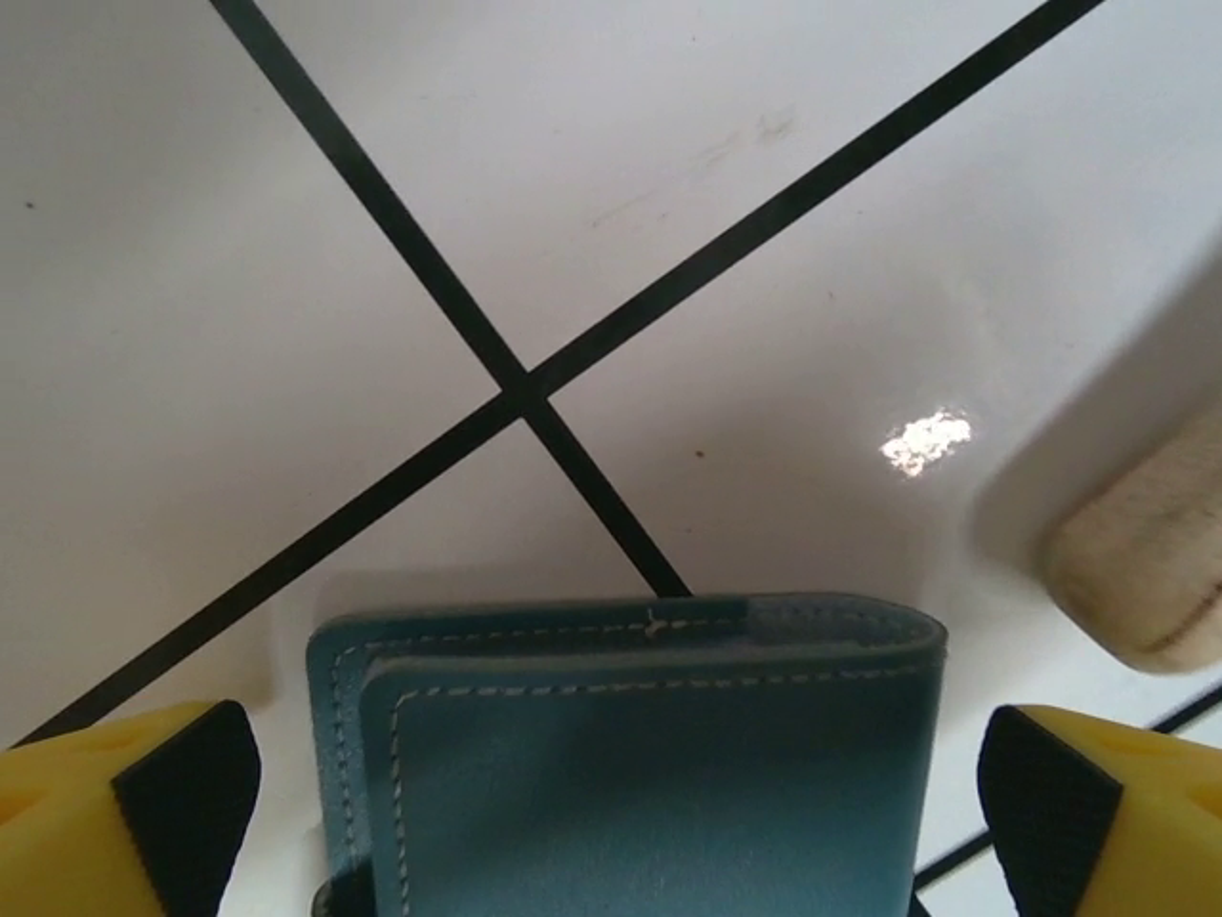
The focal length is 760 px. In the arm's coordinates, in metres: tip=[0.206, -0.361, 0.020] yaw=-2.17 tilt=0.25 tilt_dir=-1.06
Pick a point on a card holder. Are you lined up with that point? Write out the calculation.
Card holder: at (680, 755)
Spot straight below the gripper: (618, 738)
Offset right in the picture ≈ 0.007 m
Offset up in the picture ≈ -0.001 m
Picture right, in the arm's axes = (cos(yaw), sin(yaw)) = (cos(-2.17), sin(-2.17)) = (-0.564, -0.826)
Picture up, in the arm's axes = (-sin(yaw), cos(yaw)) = (0.826, -0.564)
Move = offset right × picture right + offset up × picture up = 0.007 × (-0.564, -0.826) + (-0.001) × (0.826, -0.564) = (-0.005, -0.005) m
New position = tip + move = (0.206, -0.361) + (-0.005, -0.005) = (0.201, -0.366) m
Distance to move = √((-0.005)² + (-0.005)²) = 0.007 m
Lined up (within 0.02 m)? 0.007 < 0.02, so yes
